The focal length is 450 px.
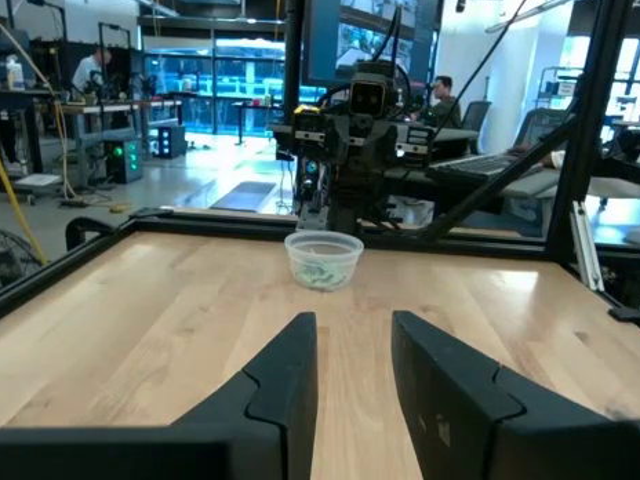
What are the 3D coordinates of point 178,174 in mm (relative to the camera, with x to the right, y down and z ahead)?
(-1436, -662, 4503)

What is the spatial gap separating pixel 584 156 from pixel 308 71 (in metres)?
0.736

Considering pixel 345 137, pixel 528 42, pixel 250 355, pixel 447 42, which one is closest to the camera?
pixel 250 355

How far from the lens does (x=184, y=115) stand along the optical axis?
4827 mm

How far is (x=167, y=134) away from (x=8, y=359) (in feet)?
15.232

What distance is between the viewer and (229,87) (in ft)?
15.534

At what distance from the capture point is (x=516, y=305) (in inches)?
22.03

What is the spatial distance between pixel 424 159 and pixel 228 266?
304 mm

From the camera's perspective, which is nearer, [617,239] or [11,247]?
[617,239]

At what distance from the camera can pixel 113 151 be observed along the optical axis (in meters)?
4.151

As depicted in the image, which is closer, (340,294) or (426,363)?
(426,363)

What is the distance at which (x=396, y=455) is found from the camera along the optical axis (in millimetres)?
312

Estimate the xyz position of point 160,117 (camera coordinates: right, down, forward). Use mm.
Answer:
(-1697, -1297, 4720)

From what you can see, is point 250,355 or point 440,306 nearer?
point 250,355

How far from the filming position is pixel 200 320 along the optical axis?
1.577 feet

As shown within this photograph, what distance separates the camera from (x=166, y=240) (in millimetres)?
723

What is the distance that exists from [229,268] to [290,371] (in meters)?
0.564

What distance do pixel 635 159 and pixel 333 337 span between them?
0.663 metres

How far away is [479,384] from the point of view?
0.225 feet

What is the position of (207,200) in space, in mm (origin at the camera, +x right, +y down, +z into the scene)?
(-912, -316, 3601)

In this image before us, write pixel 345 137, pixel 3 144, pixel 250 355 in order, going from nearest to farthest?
pixel 250 355 → pixel 345 137 → pixel 3 144

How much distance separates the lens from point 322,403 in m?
0.362

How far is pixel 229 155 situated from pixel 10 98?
7.528 feet
